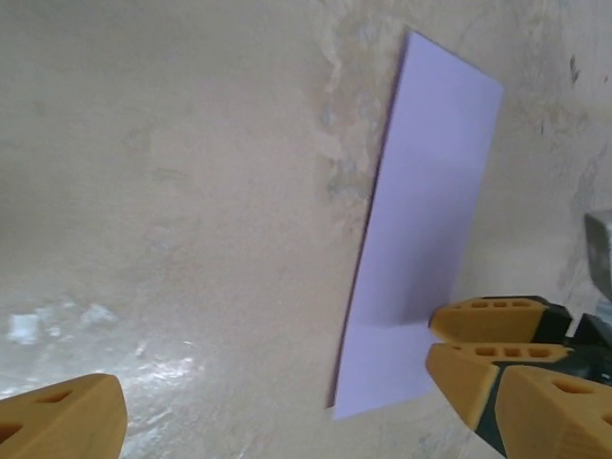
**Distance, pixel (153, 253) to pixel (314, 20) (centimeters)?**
10.8 cm

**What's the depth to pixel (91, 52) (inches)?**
4.8 in

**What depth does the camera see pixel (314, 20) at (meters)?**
0.175 m

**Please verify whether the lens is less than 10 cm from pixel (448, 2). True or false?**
false

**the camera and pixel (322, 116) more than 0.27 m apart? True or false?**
false

